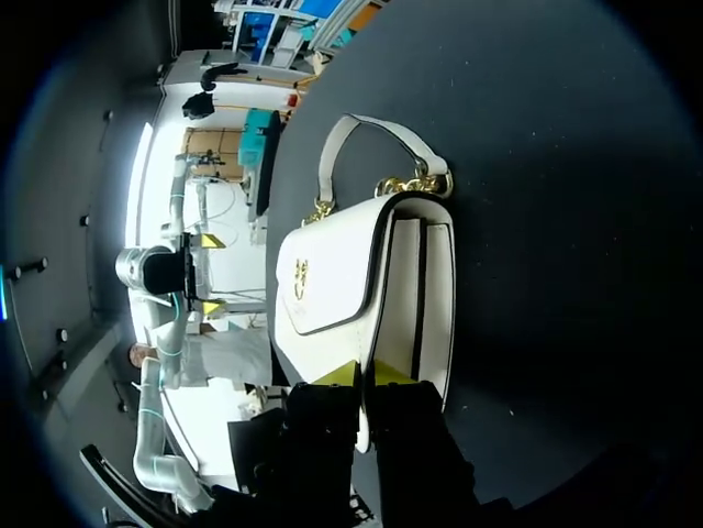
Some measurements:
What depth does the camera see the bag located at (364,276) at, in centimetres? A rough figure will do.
About 10 centimetres from the camera.

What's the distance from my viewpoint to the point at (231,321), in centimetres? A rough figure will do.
It's roughly 203 centimetres from the lens.

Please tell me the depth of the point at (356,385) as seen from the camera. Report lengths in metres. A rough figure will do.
Close to 0.09 metres.

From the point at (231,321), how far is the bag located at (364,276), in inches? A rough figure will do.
My estimate is 94 inches.

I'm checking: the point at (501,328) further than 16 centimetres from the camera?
Nope.

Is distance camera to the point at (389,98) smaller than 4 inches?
Nope.

